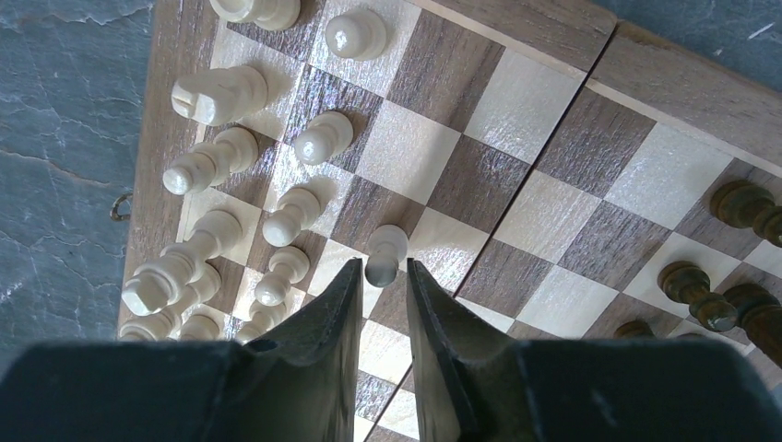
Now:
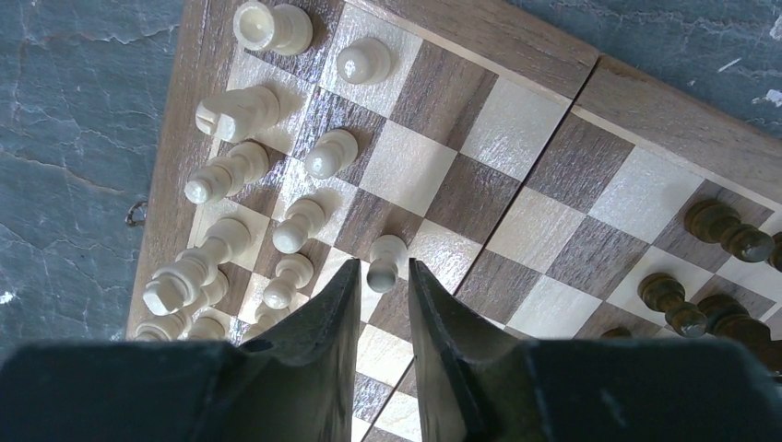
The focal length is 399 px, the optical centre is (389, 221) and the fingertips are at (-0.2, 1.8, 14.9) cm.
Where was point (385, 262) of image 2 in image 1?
[384, 255]
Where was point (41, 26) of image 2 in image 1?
[12, 7]
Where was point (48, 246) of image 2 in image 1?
[35, 243]
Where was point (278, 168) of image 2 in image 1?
[268, 155]
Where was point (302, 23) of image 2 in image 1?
out of view
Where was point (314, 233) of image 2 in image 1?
[309, 224]
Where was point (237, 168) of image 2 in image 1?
[222, 155]
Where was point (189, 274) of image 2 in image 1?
[173, 271]
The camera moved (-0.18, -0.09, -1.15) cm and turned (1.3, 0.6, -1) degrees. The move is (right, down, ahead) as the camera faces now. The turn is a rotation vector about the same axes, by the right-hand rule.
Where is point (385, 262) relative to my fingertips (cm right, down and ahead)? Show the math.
Same point in image 1: (384, 255)
Lens distortion: small
With the camera's turn undone = (384, 255) rotated by (-1.3, -0.6, 1) degrees = (379, 264)
Shift in x = 379 − 385 = -6 px, too small to triangulate
Depth by eye ≈ 15.1 cm
Right of the camera = (x − centre x) × depth ÷ focal length = (385 − 389) × 15.1 ÷ 399 = -0.2 cm
Down from the camera = (y − centre y) × depth ÷ focal length = (262 − 221) × 15.1 ÷ 399 = 1.6 cm
Offset = (right, down, depth) − fingertips = (-0.2, 1.6, 15.1) − (-0.2, 1.8, 14.9) = (0.0, -0.2, 0.2) cm
Between the fingers? yes
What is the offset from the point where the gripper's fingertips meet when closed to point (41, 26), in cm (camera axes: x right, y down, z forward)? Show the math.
Same point in image 1: (12, 7)
Lens distortion: small, but the shift is too small to rely on once the turn is undone
Depth by eye ≈ 17.9 cm
Right of the camera ≈ -15.8 cm
Down from the camera ≈ -8.9 cm
Offset = (right, down, depth) − fingertips = (-15.8, -8.9, 17.9) − (-0.2, 1.8, 14.9) = (-15.6, -10.7, 3.0) cm
Between the fingers? no
